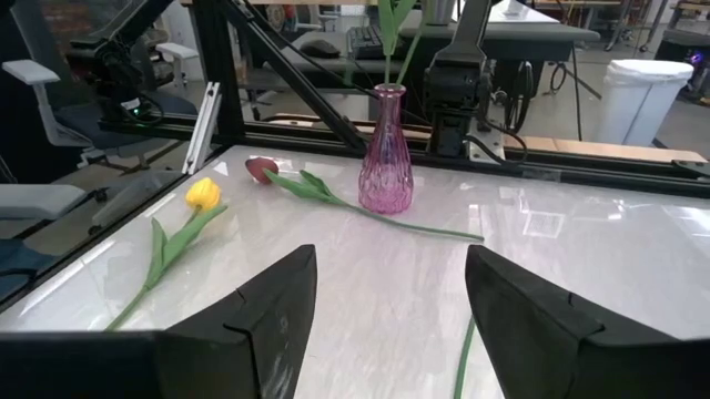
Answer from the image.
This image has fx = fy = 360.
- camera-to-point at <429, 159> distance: 56 cm
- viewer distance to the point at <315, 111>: 56 cm
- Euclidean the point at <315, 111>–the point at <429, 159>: 19 cm
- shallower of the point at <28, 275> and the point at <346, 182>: the point at <28, 275>
